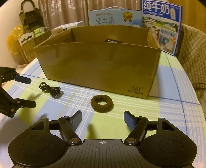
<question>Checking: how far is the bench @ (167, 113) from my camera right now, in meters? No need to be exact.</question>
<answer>0.18 meters.</answer>
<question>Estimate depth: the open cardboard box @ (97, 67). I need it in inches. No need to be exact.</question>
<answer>8 inches.</answer>
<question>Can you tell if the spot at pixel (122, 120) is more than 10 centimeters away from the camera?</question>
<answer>Yes.</answer>
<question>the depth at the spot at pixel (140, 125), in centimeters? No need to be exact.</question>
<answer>8 centimeters.</answer>
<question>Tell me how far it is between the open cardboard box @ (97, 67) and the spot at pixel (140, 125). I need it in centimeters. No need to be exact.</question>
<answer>15 centimeters.</answer>
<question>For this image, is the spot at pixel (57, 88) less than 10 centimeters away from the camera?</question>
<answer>No.</answer>
